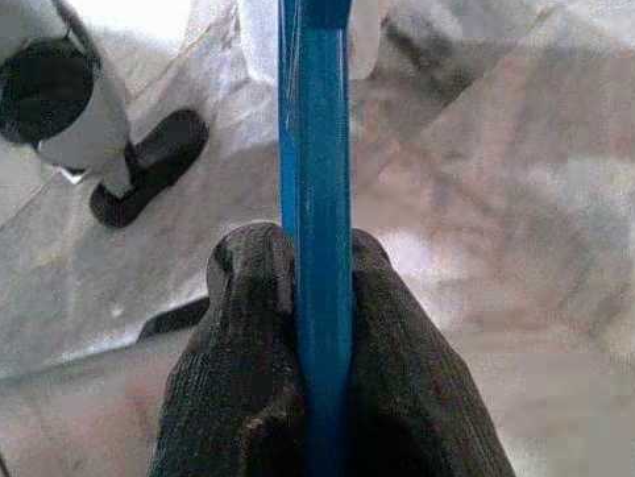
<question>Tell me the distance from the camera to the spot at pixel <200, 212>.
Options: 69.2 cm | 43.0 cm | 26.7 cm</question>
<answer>69.2 cm</answer>
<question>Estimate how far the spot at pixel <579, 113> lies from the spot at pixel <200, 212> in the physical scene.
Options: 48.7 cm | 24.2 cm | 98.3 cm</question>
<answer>48.7 cm</answer>
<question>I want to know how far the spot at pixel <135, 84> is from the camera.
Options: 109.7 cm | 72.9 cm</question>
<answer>72.9 cm</answer>
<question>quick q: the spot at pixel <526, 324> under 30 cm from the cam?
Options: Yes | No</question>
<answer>No</answer>
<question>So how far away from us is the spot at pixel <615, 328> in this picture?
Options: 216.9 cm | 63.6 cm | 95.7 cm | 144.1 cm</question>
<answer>63.6 cm</answer>
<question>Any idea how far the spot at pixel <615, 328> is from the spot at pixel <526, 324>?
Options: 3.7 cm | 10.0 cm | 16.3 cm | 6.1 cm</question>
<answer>10.0 cm</answer>
